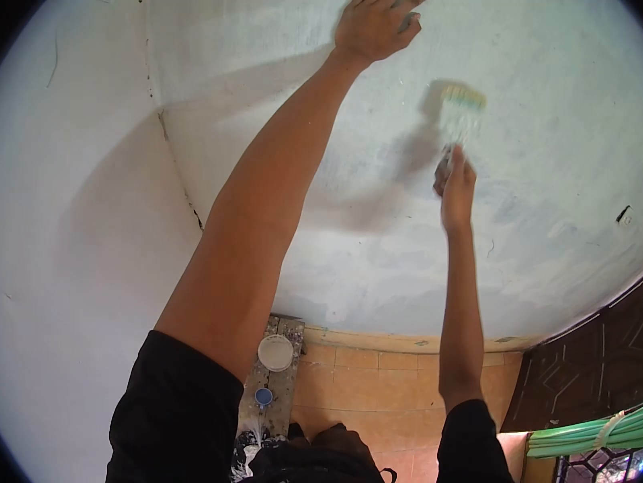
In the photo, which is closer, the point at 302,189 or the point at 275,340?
the point at 302,189

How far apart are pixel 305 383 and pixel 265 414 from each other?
1.734 feet

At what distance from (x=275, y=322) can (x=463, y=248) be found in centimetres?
99.0

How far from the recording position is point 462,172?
30.9cm

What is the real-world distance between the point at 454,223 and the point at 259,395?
992 mm

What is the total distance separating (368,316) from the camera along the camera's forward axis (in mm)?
1104

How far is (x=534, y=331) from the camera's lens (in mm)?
1091

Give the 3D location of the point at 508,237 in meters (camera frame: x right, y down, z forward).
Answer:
(0.510, -0.016, 0.535)

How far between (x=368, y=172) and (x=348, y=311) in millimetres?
737

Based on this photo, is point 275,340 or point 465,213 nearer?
point 465,213

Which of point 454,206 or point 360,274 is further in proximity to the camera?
point 360,274

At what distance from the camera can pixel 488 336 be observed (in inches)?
46.45

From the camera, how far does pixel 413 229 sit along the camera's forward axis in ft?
1.925

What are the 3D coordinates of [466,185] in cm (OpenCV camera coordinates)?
(21.1, -8.4, 31.2)

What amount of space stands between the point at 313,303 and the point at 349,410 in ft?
2.868

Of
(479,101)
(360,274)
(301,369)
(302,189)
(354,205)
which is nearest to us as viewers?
(302,189)

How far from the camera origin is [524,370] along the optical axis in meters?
1.391

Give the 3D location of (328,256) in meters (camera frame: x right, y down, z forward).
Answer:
(0.021, 0.045, 0.723)

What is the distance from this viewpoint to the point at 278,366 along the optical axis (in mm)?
884

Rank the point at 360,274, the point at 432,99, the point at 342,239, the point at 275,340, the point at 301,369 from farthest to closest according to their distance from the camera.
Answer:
1. the point at 301,369
2. the point at 275,340
3. the point at 360,274
4. the point at 342,239
5. the point at 432,99

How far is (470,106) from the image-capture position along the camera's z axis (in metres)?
0.278

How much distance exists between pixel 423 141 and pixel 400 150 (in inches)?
1.81

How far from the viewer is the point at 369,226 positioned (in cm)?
59.9
